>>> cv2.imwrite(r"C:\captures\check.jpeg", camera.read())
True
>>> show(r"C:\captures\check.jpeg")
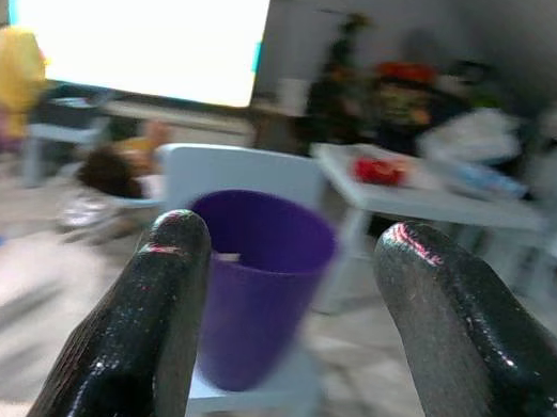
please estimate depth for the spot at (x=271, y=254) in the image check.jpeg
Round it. roughly 0.88 m
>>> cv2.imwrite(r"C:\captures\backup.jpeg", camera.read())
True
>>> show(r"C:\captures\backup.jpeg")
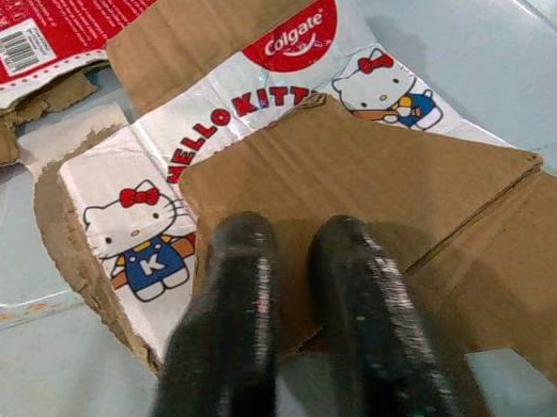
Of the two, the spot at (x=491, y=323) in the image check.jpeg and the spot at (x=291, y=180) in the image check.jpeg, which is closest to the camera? the spot at (x=491, y=323) in the image check.jpeg
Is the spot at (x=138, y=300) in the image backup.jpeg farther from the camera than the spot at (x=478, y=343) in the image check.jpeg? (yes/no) yes
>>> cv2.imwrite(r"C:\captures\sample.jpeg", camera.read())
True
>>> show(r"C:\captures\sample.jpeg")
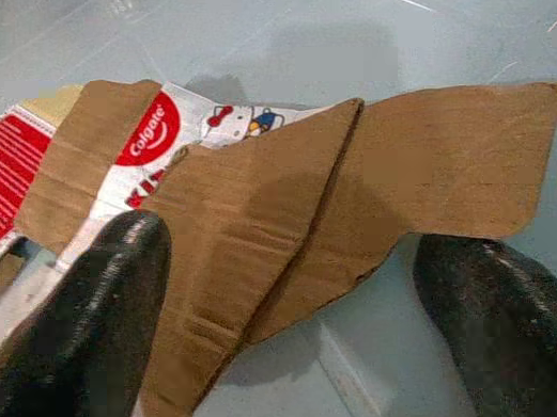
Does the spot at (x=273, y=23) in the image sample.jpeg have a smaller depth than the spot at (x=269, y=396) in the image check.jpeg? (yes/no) yes
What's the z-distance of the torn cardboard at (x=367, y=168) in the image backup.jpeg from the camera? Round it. roughly 0.12 m
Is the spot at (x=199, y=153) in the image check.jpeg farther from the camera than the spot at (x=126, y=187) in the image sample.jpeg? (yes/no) yes
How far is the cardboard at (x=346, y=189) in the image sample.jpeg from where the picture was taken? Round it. roughly 0.11 m
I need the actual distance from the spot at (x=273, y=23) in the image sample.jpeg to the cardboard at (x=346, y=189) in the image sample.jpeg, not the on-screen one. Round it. roughly 0.11 m
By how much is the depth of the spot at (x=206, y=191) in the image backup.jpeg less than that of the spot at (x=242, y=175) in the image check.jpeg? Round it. 0.80 m
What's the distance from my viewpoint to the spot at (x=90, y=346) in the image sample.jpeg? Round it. roughly 0.06 m
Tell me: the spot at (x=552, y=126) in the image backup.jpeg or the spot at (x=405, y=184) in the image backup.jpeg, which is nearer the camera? the spot at (x=405, y=184) in the image backup.jpeg
